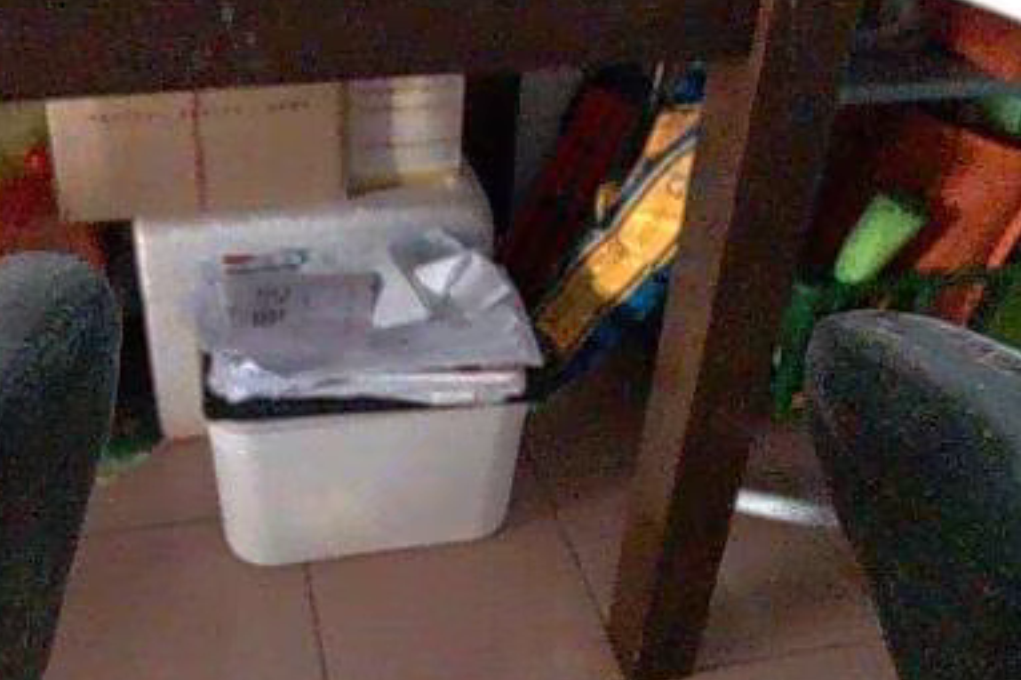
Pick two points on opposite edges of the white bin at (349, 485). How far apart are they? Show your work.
True size ~ 27.2 cm
Opposite edges: (220, 493), (513, 477)
Apparent size = sqrt((513 - 220)**2 + (493 - 477)**2) = 293 px
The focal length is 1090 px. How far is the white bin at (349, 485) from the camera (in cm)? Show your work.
Depth = focal length * true size / apparent size = 1090 * 27.2 / 293 = 101.2 cm
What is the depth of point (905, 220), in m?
1.020
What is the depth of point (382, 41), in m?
0.572
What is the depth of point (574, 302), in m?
1.085
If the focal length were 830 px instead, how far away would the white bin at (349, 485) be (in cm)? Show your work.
Depth = focal length * true size / apparent size = 830 * 27.2 / 293 = 77.1 cm
